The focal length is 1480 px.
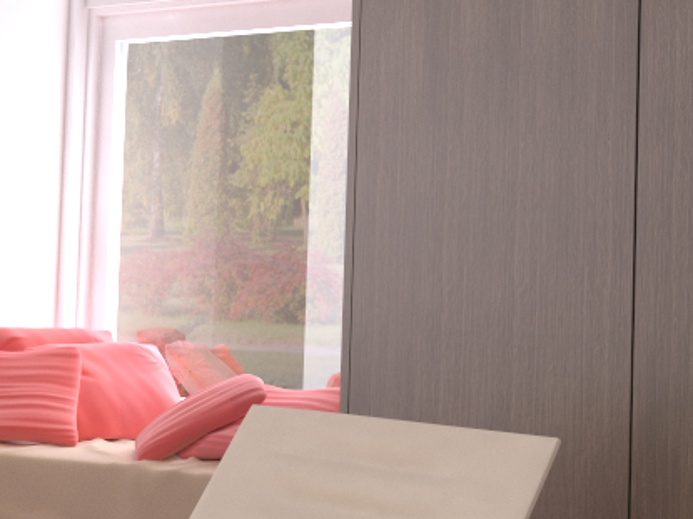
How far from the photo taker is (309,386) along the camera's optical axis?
432 centimetres

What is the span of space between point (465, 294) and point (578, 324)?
10.8 inches

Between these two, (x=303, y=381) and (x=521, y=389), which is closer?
(x=521, y=389)

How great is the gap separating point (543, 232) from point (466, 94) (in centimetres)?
36

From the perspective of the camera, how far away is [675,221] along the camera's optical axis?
9.97 ft

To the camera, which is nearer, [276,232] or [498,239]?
[498,239]

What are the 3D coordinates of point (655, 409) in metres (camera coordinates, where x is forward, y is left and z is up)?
(3.05, -0.63, -0.31)

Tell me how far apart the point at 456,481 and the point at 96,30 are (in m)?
2.79

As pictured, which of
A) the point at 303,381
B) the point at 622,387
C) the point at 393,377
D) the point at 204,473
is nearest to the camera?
the point at 622,387

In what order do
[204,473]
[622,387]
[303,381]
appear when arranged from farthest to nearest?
[303,381]
[204,473]
[622,387]

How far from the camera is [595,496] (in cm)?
311

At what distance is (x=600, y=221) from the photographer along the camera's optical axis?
3.13 meters

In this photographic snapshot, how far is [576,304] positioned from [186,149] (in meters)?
1.80

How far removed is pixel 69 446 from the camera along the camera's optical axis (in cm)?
407

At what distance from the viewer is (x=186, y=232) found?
15.0 feet

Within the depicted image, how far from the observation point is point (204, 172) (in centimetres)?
455

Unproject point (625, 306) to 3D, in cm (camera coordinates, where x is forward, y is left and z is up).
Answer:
(309, -58, -10)

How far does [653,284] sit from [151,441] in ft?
4.60

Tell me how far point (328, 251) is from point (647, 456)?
1489mm

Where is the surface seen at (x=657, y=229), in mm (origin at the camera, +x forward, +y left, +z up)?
(3060, -642, 63)

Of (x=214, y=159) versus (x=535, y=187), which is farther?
(x=214, y=159)

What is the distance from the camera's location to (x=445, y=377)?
10.8ft

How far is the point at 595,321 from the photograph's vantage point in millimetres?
3122
